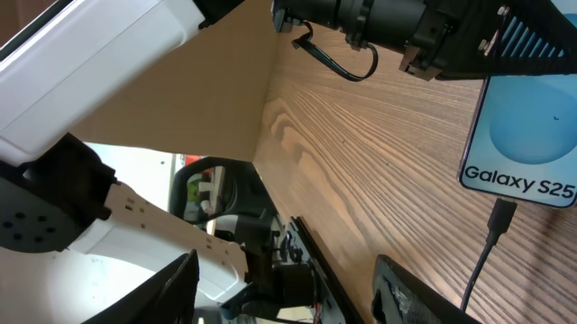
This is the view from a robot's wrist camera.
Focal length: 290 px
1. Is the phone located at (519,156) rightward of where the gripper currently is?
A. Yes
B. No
A
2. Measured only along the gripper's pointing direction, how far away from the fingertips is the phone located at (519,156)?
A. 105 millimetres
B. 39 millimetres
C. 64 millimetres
A
